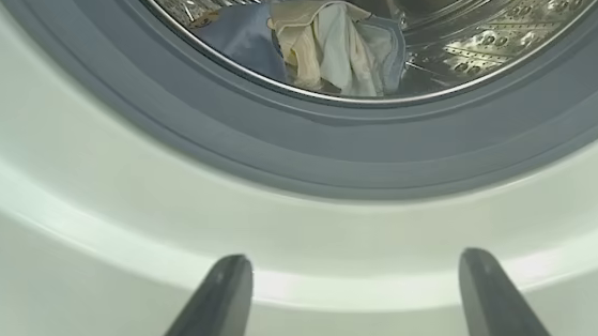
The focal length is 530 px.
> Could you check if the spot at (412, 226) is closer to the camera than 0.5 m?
yes
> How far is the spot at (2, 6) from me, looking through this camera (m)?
0.221
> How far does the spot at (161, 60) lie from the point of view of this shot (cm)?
26.7
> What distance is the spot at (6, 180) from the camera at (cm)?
27.2
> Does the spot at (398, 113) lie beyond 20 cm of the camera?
yes
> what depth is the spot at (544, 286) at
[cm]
29.6
